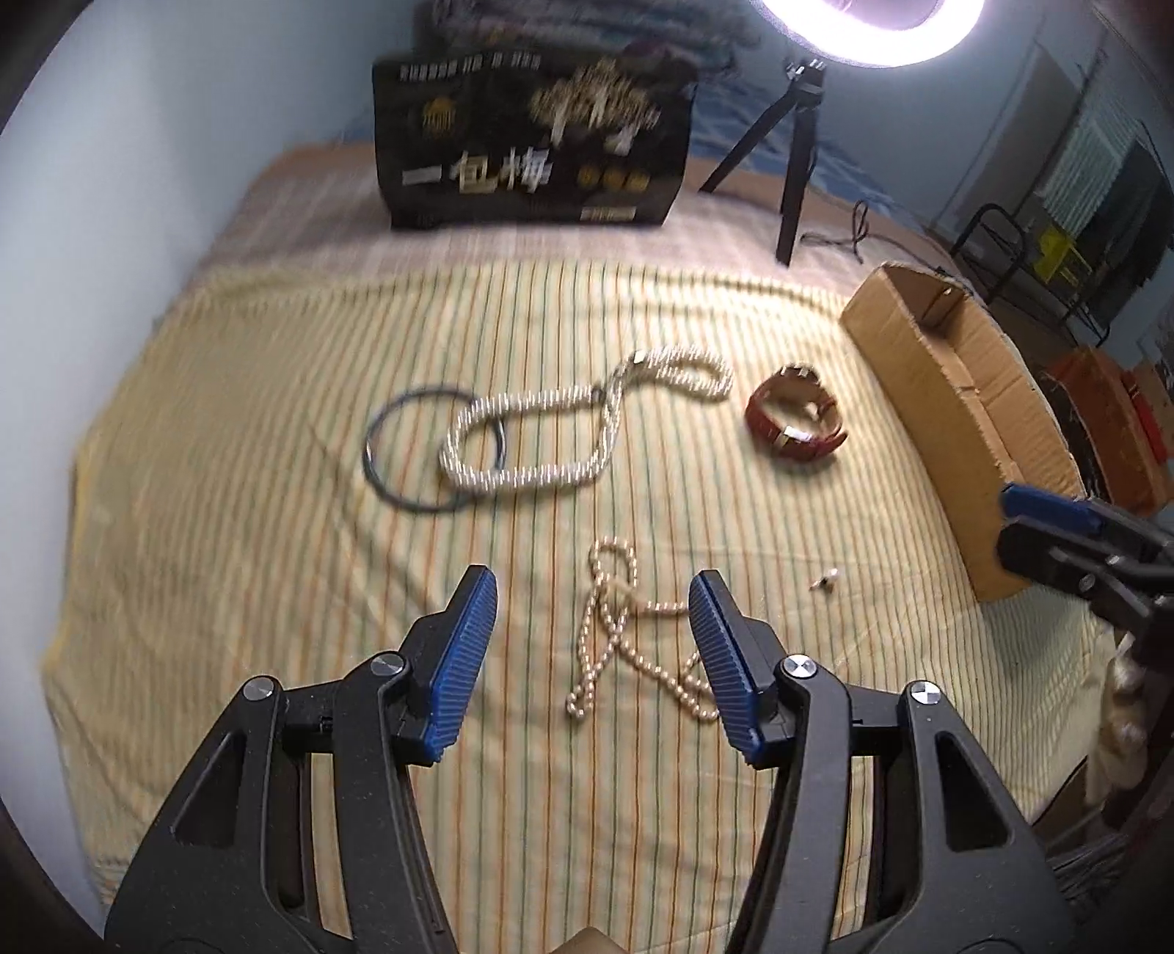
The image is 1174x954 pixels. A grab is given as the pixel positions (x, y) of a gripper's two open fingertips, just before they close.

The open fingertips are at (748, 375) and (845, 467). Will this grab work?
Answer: Yes

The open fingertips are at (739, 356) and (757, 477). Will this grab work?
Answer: No

